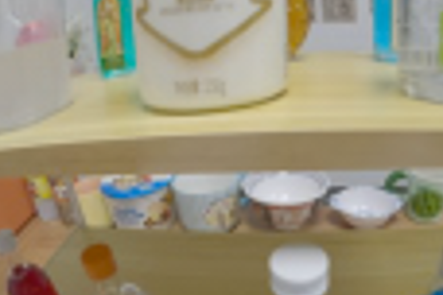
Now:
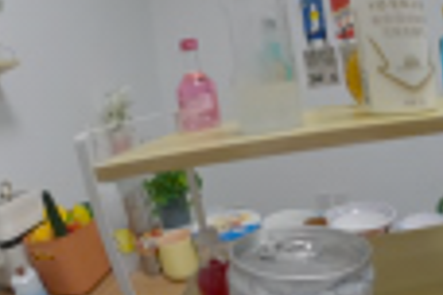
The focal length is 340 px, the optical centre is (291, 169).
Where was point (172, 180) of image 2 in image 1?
hidden
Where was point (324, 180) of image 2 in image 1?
hidden
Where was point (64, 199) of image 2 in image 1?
hidden
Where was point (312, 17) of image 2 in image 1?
out of view
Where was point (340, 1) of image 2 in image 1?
out of view
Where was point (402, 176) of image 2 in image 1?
hidden
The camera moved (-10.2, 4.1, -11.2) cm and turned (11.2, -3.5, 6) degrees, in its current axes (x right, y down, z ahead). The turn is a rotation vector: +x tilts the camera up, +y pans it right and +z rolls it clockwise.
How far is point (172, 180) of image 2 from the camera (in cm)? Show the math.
Match in image 1: hidden, so can't triangulate
Estimated depth ≈ 142.1 cm
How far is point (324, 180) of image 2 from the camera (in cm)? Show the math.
Match in image 1: hidden, so can't triangulate
Estimated depth ≈ 211.9 cm
